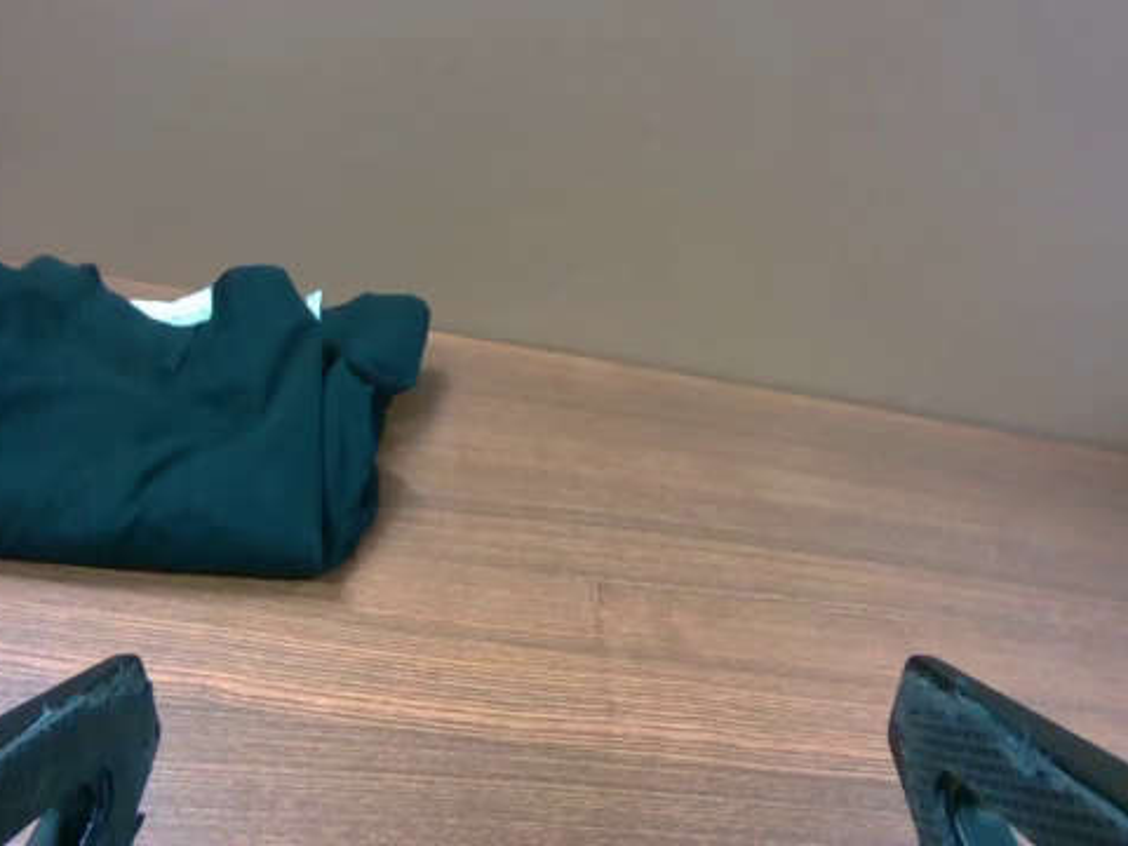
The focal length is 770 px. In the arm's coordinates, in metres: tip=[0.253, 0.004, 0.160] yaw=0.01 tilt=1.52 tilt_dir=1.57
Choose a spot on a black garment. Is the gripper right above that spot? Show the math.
Black garment: at (41, 426)
Going straight down, the gripper lands: below the image
Error right in the image ≈ -0.199 m
Error up in the image ≈ 0.234 m
Image right, in the arm's axes = (cos(yaw), sin(yaw)) = (cos(0.01), sin(0.01)) = (1.000, 0.010)
Image up, in the arm's axes = (-sin(yaw), cos(yaw)) = (-0.010, 1.000)
Move = error right * image right + error up * image up = -0.199 * (1.000, 0.010) + 0.234 * (-0.010, 1.000) = (-0.201, 0.232) m
New position = tip + move = (0.253, 0.004) + (-0.201, 0.232) = (0.052, 0.236) m
Distance to move = sqrt((-0.201)^2 + 0.232^2) = 0.307 m
Lined up (within 0.02 m)? 0.307 >= 0.02, so no
